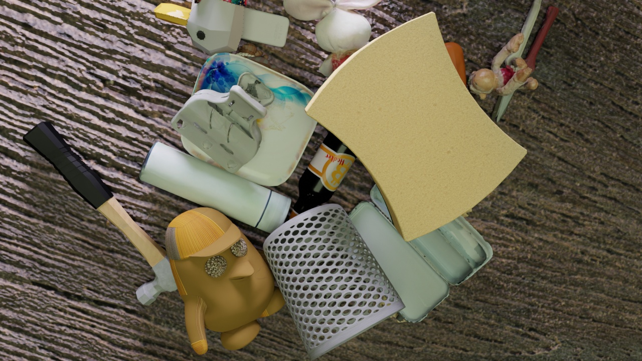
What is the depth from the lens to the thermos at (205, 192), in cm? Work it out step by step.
Edges: (144, 160), (285, 219)
Physical span across the view ~ 24.1 cm
Span in the image = sqrt((285 - 144)**2 + (219 - 160)**2) = 153 px
Focal length ~ 460 px
Distance from the camera = focal length * physical span / span in the image = 460 * 24.1 / 153 = 72.5 cm
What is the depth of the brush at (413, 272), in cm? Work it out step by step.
Edges: (371, 210), (449, 291)
Physical span across the view ~ 19.1 cm
Span in the image = sqrt((449 - 371)**2 + (291 - 210)**2) = 112 px
Distance from the camera = focal length * physical span / span in the image = 460 * 19.1 / 112 = 78.4 cm
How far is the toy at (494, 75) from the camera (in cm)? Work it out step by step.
Edges: (468, 88), (532, 69)
Physical span across the view ~ 10.4 cm
Span in the image = sqrt((532 - 468)**2 + (88 - 69)**2) = 67 px
Distance from the camera = focal length * physical span / span in the image = 460 * 10.4 / 67 = 71.4 cm
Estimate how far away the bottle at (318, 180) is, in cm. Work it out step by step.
Edges: (338, 139), (289, 218)
Physical span across the view ~ 15.0 cm
Span in the image = sqrt((338 - 289)**2 + (218 - 139)**2) = 93 px
Distance from the camera = focal length * physical span / span in the image = 460 * 15.0 / 93 = 74.2 cm
